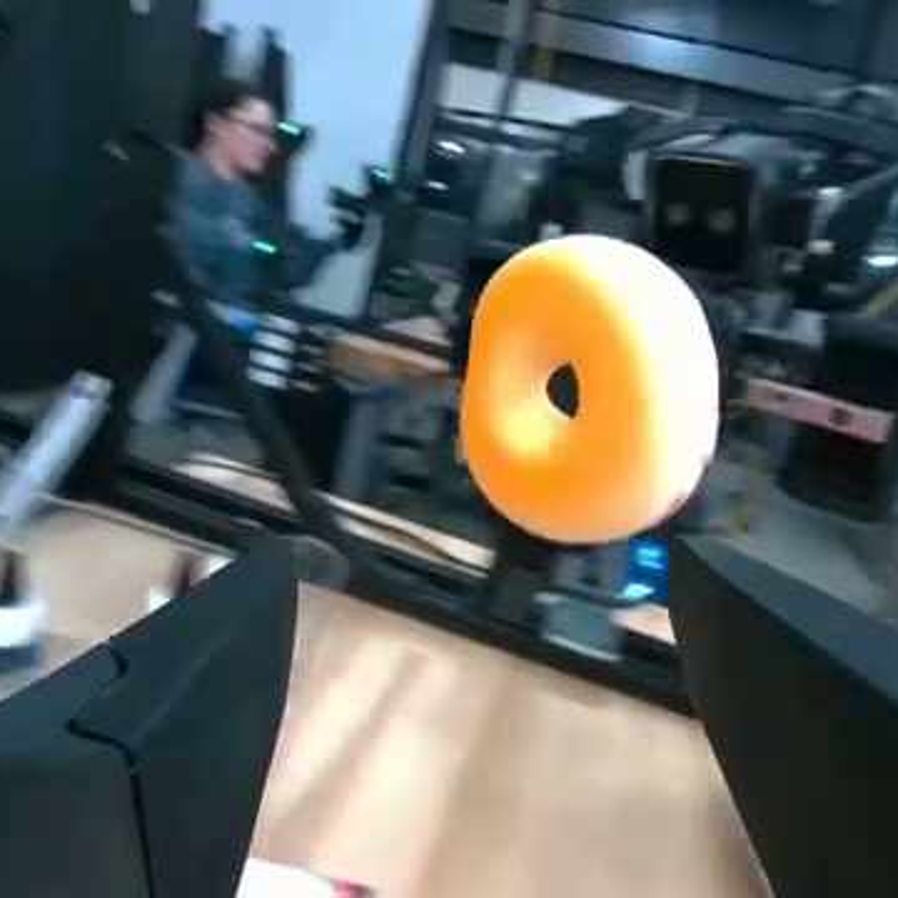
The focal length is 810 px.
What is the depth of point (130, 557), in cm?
60.5
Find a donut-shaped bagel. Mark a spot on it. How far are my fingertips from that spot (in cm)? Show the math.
Where the fingertips would meet: pixel (504, 581), depth ≈ 10.9 cm
Donut-shaped bagel: pixel (587, 475), depth ≈ 20.2 cm
Forward = object depth - fingertip depth = 20.2 - 10.9 = 9.3 cm
Right of the fingertips ≈ 3.0 cm
Down from the fingertips ≈ -1.1 cm
Total distance = √(forward² + right² + down²) = √(9.3² + 3.0² + (-1.1)²) = 9.8 cm
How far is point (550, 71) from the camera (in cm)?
365.3
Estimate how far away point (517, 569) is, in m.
0.61
